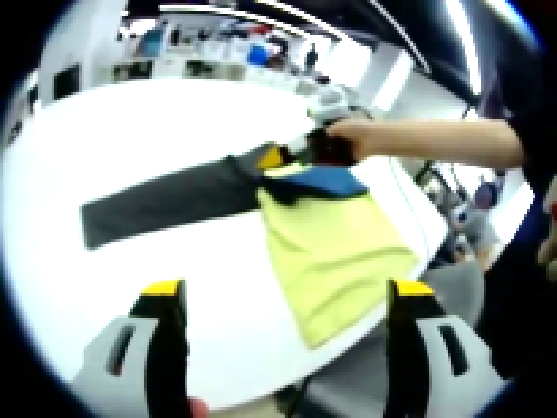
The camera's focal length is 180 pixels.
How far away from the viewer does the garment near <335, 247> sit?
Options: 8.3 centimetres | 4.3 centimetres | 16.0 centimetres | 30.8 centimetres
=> 30.8 centimetres
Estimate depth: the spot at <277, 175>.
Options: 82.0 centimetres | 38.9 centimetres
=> 38.9 centimetres
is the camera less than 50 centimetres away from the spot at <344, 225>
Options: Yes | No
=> Yes
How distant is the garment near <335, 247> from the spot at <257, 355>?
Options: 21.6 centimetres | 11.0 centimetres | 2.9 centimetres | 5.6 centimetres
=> 21.6 centimetres
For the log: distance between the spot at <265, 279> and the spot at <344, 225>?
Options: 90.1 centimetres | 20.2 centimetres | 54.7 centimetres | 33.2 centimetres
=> 20.2 centimetres
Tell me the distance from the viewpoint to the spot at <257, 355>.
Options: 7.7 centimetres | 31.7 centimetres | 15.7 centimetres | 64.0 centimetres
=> 15.7 centimetres
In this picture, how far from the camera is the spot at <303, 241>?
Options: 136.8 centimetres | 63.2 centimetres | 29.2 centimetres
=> 29.2 centimetres
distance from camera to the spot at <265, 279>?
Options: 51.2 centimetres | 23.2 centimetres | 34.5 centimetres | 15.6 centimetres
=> 23.2 centimetres
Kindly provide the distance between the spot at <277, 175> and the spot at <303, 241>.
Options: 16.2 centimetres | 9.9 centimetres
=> 16.2 centimetres
